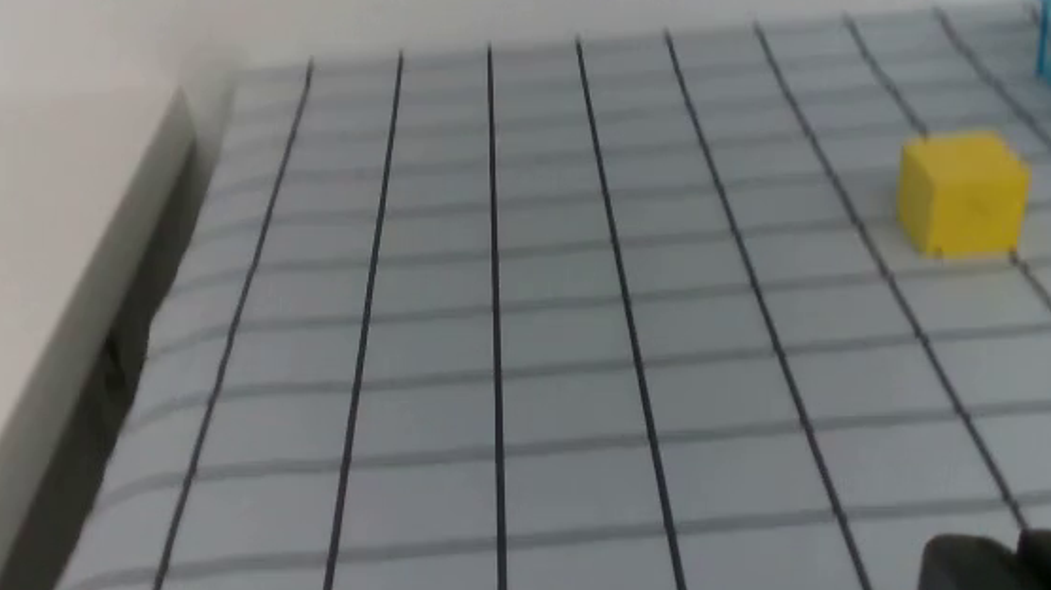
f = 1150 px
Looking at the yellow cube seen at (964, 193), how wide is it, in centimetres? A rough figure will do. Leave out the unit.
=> 5
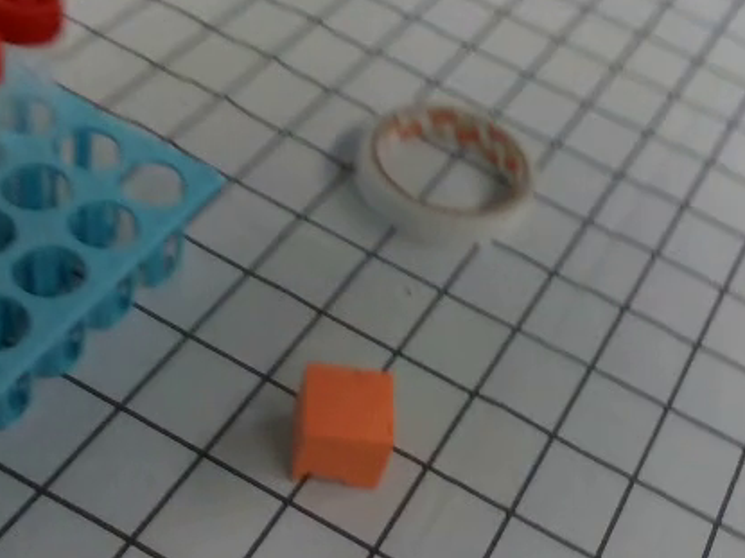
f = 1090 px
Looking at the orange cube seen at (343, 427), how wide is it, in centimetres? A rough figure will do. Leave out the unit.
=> 4
